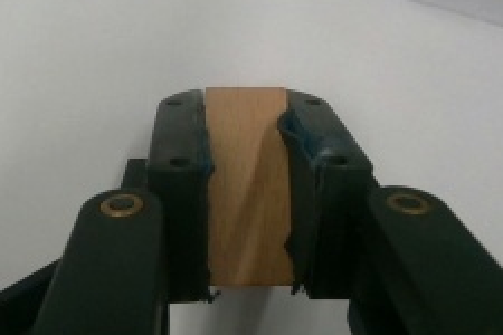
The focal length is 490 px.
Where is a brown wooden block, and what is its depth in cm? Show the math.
Location: (249, 184)
Edge pixels: (247, 87), (250, 284)
Apparent span = √((250 − 247)² + (284 − 87)²) = 197 px
Physical span ≈ 3.8 cm
Distance from the camera = focal length × physical span / apparent span = 490 × 3.8 / 197 = 9.5 cm
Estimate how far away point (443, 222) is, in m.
0.069
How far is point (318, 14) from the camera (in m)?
0.115
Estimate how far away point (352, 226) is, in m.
0.078
